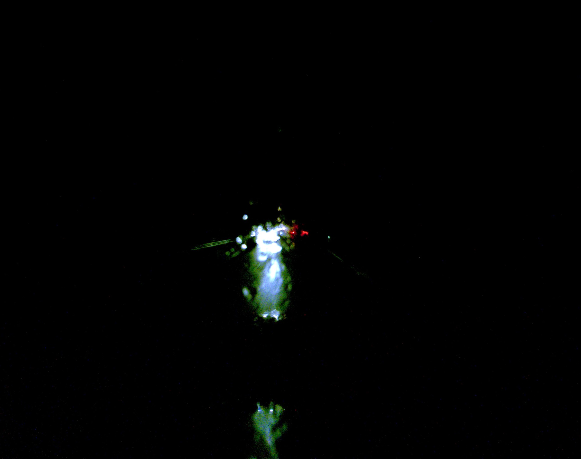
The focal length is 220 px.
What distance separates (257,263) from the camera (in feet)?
30.2

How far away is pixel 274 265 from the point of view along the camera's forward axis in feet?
29.0

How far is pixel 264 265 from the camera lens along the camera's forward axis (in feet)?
28.6

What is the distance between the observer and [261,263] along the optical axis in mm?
9543

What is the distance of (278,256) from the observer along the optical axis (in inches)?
463

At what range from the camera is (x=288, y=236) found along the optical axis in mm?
31203

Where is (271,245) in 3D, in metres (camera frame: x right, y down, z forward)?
(-2.78, 2.02, 25.64)

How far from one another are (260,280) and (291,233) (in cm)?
2482

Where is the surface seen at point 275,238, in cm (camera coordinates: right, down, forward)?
(-232, 117, 2585)

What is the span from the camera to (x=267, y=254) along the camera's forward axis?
1225cm

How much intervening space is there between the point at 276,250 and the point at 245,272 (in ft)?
22.6

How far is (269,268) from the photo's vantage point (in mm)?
7995

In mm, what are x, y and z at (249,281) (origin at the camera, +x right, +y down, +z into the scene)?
(-1342, 1564, 6468)

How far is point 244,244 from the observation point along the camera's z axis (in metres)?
22.7
